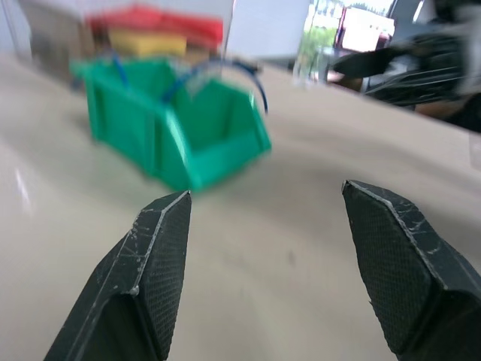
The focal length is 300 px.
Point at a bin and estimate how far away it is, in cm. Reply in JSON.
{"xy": [164, 142], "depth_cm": 24.0}
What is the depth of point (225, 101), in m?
0.314
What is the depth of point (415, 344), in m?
0.063
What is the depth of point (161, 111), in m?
0.228
